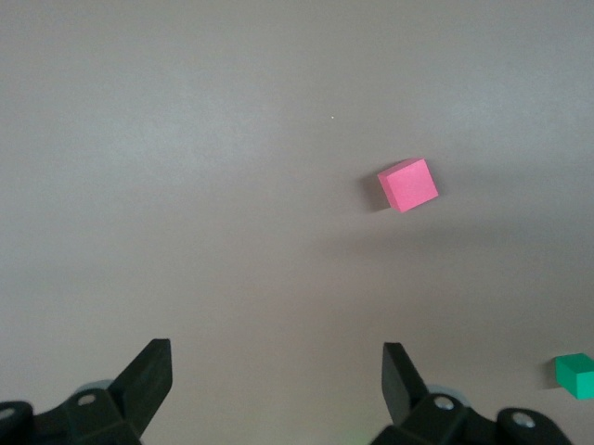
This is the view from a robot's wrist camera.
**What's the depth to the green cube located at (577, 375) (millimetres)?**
Approximately 587 millimetres.

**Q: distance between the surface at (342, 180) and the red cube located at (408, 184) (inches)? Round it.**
Approximately 4 inches.

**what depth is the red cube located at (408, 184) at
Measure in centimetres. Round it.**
Approximately 52 centimetres.

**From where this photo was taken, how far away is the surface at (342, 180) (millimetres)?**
Approximately 576 millimetres.

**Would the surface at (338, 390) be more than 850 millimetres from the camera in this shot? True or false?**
False.

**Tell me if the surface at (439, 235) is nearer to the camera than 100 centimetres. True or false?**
True.

